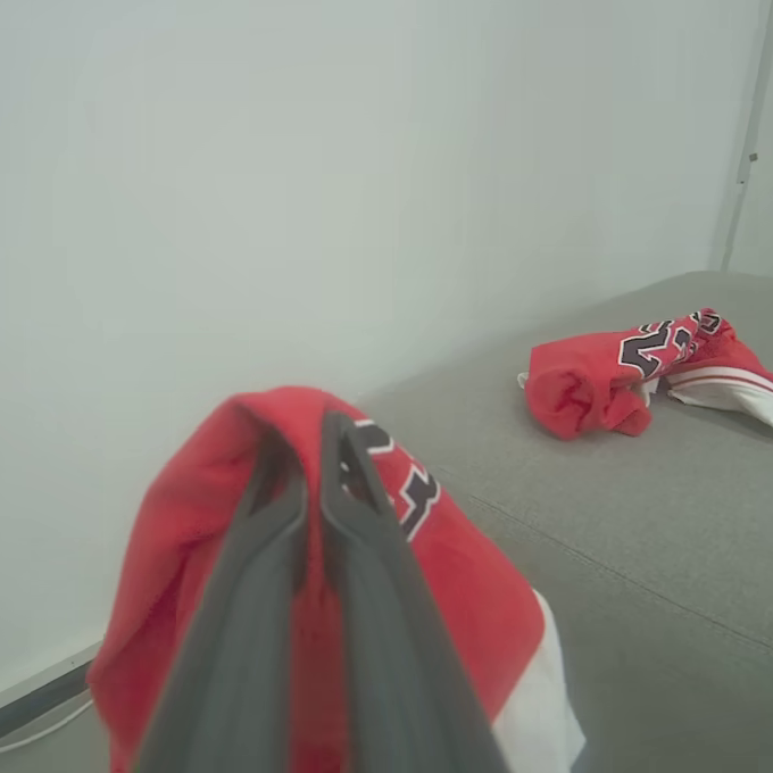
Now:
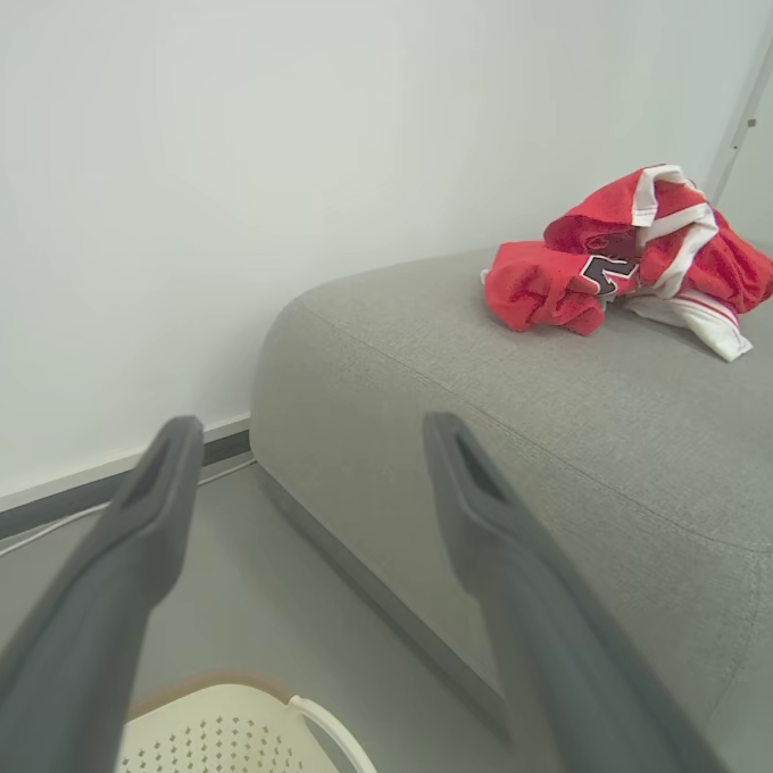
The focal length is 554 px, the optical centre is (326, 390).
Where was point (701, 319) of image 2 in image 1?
[750, 396]
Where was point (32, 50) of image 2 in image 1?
[76, 246]
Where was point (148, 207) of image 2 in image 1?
[191, 357]
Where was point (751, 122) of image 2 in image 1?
[753, 156]
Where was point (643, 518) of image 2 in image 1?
[732, 642]
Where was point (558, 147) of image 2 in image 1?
[567, 219]
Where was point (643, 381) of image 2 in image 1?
[703, 482]
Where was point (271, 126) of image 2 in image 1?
[295, 263]
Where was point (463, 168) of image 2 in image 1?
[478, 259]
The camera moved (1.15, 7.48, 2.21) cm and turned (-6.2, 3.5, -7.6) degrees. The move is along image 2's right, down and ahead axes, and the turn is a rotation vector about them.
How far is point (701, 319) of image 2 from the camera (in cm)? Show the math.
In image 1: (750, 396)
Lens distortion: too large to triangulate
Estimated depth ≈ 51.2 cm
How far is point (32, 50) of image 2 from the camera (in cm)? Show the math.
In image 1: (76, 246)
Lens distortion: too large to triangulate
Estimated depth ≈ 48.7 cm
